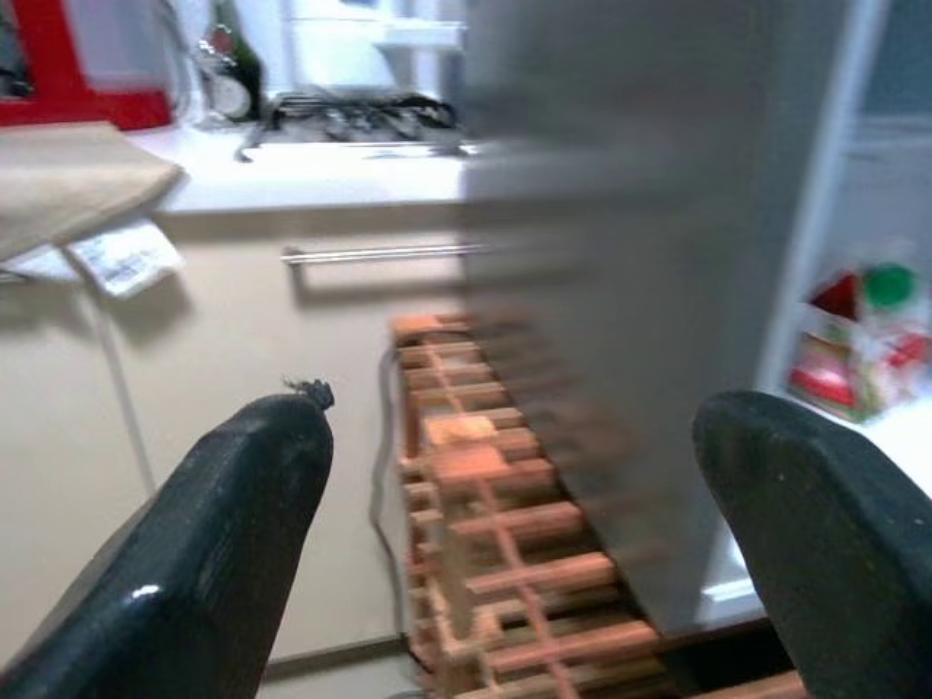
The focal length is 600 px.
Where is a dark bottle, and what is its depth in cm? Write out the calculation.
Location: (235, 79)
Edge pixels: (208, 61), (259, 61)
Apparent span = 259 − 208 = 51 px
True span ≈ 7.3 cm
Distance from the camera = focal length × true span ÷ apparent span = 600 × 7.3 ÷ 51 = 85.9 cm
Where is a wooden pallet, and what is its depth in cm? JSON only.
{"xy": [526, 612], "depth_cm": 33.6}
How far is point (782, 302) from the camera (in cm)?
22.3
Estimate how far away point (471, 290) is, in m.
0.61
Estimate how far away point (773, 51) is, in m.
0.19
